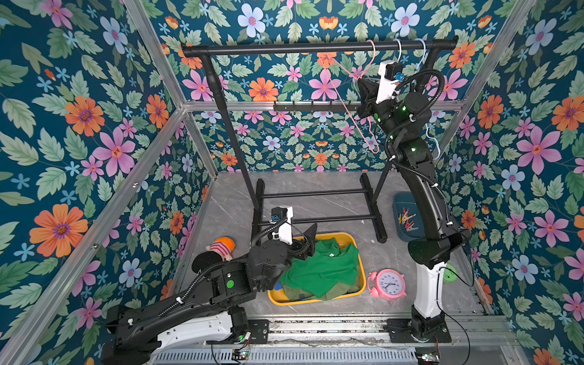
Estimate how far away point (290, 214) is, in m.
0.538
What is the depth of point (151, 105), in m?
0.795
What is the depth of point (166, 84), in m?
0.863
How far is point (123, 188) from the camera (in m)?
0.647
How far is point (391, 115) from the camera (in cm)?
56.3
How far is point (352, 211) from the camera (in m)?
1.074
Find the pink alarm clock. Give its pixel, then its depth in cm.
(382, 284), 83.1 cm
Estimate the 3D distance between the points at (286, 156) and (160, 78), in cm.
61.1
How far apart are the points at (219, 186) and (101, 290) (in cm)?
64.5
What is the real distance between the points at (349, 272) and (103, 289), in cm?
72.9
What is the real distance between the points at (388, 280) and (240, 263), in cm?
59.7
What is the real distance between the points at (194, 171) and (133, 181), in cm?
42.8
